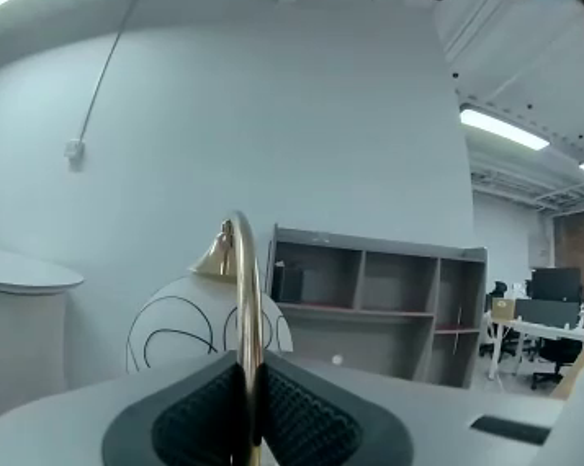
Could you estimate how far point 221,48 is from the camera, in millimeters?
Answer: 1054 mm
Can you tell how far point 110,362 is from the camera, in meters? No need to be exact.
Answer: 0.81 m
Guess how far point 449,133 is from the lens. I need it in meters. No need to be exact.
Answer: 1.13 m
